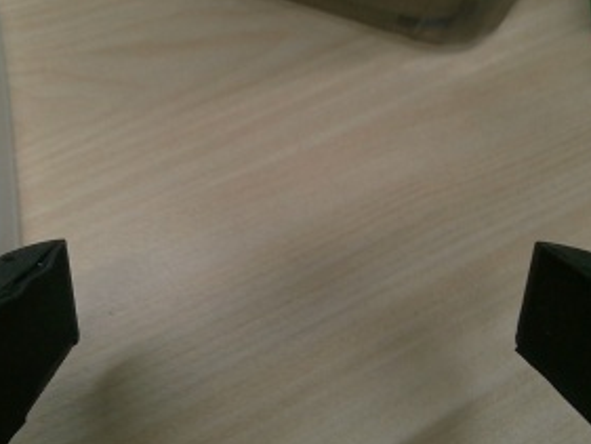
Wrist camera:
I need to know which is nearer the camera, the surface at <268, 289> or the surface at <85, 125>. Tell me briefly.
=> The surface at <268, 289> is in front.
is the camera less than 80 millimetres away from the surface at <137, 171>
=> no
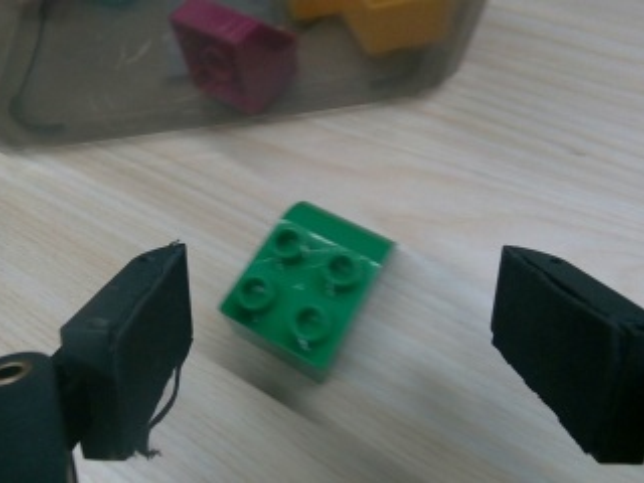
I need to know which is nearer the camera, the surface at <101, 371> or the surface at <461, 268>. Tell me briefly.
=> The surface at <101, 371> is in front.
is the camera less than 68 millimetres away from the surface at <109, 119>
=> no
